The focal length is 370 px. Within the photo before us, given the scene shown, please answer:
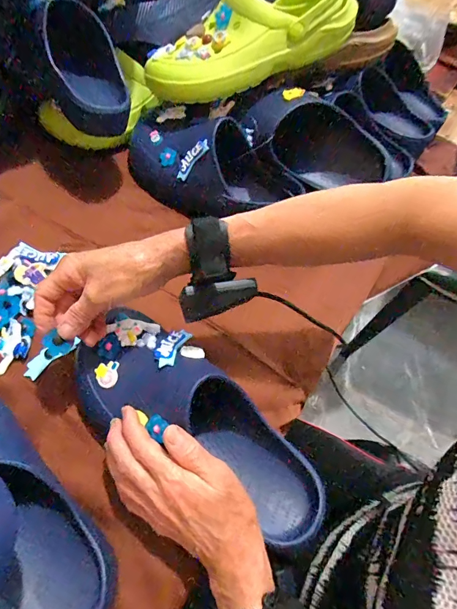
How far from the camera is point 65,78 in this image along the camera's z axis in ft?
1.511

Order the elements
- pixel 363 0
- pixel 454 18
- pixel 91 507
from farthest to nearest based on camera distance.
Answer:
pixel 454 18 → pixel 363 0 → pixel 91 507

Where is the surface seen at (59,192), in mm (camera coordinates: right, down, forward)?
(-252, -166, 538)

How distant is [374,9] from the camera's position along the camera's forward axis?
655mm

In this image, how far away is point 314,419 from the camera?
90.3 cm

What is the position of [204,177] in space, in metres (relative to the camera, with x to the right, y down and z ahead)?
(-0.034, -0.171, 0.506)

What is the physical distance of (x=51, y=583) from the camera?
0.291 m

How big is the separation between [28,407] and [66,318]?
0.133 m

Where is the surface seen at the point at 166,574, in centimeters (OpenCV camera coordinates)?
(-5.7, 24.8, 33.2)

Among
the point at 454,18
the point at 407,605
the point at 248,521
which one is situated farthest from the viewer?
the point at 454,18

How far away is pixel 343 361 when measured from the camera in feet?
3.794

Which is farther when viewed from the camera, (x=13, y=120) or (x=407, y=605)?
(x=13, y=120)

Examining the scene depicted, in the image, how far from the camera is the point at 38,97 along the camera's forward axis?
20.62 inches

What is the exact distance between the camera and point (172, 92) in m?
0.524

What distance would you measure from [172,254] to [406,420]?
1.033m

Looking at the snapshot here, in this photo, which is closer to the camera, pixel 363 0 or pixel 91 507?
pixel 91 507

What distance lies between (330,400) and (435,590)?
0.722 m

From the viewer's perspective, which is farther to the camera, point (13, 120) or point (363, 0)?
point (363, 0)

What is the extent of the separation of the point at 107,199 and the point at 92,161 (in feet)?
0.235

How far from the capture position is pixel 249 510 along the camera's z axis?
0.293 m

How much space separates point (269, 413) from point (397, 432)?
0.822 m

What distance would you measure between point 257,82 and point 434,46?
540 millimetres

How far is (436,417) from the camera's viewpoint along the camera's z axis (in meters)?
1.105
